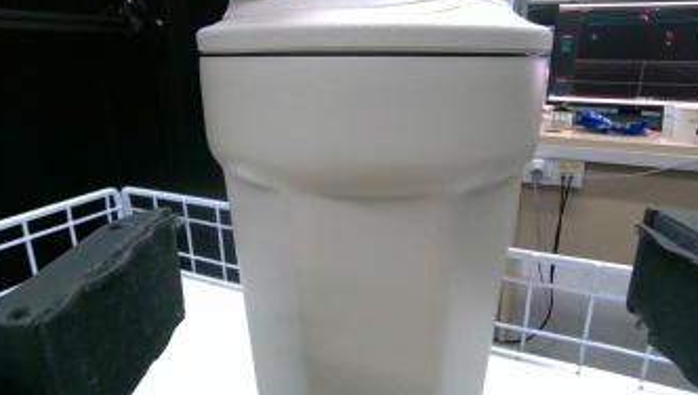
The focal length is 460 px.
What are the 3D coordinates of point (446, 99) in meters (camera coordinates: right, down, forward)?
(0.020, -0.019, 0.090)

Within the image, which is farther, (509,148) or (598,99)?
(598,99)

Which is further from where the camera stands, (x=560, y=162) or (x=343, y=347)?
(x=560, y=162)

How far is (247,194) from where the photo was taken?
0.112m

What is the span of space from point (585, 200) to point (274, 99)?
4.813ft

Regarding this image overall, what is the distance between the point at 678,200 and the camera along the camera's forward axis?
126.6 centimetres

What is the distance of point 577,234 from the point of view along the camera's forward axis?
4.614ft

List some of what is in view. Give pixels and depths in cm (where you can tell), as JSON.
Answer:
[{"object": "cream tumbler", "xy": [373, 246], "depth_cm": 10.3}, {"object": "wire basket", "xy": [49, 221]}]

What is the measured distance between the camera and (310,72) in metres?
0.090

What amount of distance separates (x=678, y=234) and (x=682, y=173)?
146.1 centimetres

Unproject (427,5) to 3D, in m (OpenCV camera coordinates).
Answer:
(0.016, -0.039, 0.091)

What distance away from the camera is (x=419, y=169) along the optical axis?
9.4cm

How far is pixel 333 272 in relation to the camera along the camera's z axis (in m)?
0.107

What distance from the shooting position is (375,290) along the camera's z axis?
0.351 ft

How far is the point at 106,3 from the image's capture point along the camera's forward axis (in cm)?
122.0

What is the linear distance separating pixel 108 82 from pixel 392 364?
136.4cm

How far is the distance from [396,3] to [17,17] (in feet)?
3.957

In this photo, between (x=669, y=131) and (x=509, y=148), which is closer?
(x=509, y=148)
